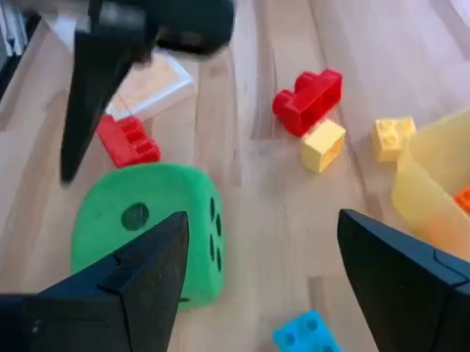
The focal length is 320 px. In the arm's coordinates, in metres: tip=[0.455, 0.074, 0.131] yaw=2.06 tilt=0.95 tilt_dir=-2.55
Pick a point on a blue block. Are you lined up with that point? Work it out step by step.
Blue block: at (305, 336)
Where the gripper would land if lowered straight down: (283, 308)
Error right in the image: about 0.012 m
Error up in the image: about -0.020 m
Image right, in the arm's axes = (cos(yaw), sin(yaw)) = (cos(2.06), sin(2.06)) = (-0.470, 0.883)
Image up, in the arm's axes = (-sin(yaw), cos(yaw)) = (-0.883, -0.470)
Move = error right * image right + error up * image up = 0.012 * (-0.470, 0.883) + (-0.020) * (-0.883, -0.470) = (0.012, 0.020) m
New position = tip + move = (0.455, 0.074) + (0.012, 0.020) = (0.467, 0.094) m
Length of the move = sqrt(0.012^2 + 0.020^2) = 0.023 m
Lined up (within 0.02 m)? 0.023 >= 0.02, so no
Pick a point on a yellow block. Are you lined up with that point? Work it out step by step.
Yellow block: at (322, 141)
Where the gripper would land if lowered straight down: (283, 308)
Error right in the image: about 0.041 m
Error up in the image: about 0.120 m
Image right, in the arm's axes = (cos(yaw), sin(yaw)) = (cos(2.06), sin(2.06)) = (-0.470, 0.883)
Image up, in the arm's axes = (-sin(yaw), cos(yaw)) = (-0.883, -0.470)
Move = error right * image right + error up * image up = 0.041 * (-0.470, 0.883) + 0.120 * (-0.883, -0.470) = (-0.125, -0.020) m
New position = tip + move = (0.455, 0.074) + (-0.125, -0.020) = (0.330, 0.054) m
Length of the move = sqrt((-0.125)^2 + (-0.020)^2) = 0.127 m
Lined up (within 0.02 m)? 0.127 >= 0.02, so no
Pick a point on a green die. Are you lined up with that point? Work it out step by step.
Green die: at (148, 191)
Where the gripper would land if lowered straight down: (283, 308)
Error right in the image: about -0.074 m
Error up in the image: about 0.053 m
Image right, in the arm's axes = (cos(yaw), sin(yaw)) = (cos(2.06), sin(2.06)) = (-0.470, 0.883)
Image up, in the arm's axes = (-sin(yaw), cos(yaw)) = (-0.883, -0.470)
Move = error right * image right + error up * image up = -0.074 * (-0.470, 0.883) + 0.053 * (-0.883, -0.470) = (-0.012, -0.090) m
New position = tip + move = (0.455, 0.074) + (-0.012, -0.090) = (0.443, -0.016) m
Length of the move = sqrt((-0.012)^2 + (-0.090)^2) = 0.091 m
Lined up (within 0.02 m)? 0.091 >= 0.02, so no
